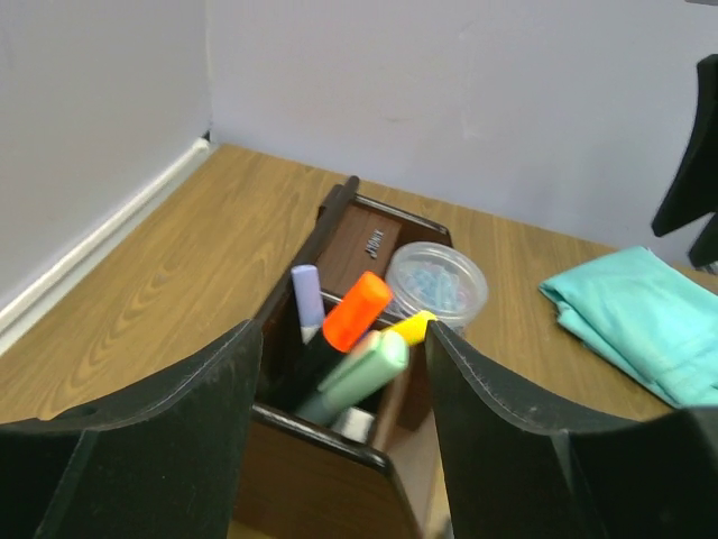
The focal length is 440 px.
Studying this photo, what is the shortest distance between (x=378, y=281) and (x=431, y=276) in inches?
2.96

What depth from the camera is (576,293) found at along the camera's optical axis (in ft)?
1.510

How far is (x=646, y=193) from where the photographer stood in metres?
0.596

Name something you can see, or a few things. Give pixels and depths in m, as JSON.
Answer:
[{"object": "green highlighter", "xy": [365, 375], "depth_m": 0.197}, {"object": "orange highlighter", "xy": [357, 311], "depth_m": 0.199}]

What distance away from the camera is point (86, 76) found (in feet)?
1.257

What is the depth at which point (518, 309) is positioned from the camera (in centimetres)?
46.6

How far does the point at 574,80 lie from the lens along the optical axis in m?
0.525

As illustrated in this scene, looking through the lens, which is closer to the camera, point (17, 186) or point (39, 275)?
point (17, 186)

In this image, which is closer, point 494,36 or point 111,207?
point 111,207

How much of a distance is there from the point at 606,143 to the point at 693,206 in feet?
0.939

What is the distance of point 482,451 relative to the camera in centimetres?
7.8

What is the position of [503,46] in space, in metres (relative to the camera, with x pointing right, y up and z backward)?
(0.168, 0.271, -0.517)

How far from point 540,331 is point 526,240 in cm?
16.1

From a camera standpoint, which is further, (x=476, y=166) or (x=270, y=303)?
(x=476, y=166)

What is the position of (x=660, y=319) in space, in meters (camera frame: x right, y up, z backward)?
(0.313, -0.047, -0.457)

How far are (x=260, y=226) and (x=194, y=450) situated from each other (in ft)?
1.380

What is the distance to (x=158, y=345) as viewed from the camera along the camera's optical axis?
1.159ft

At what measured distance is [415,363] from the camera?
240 millimetres
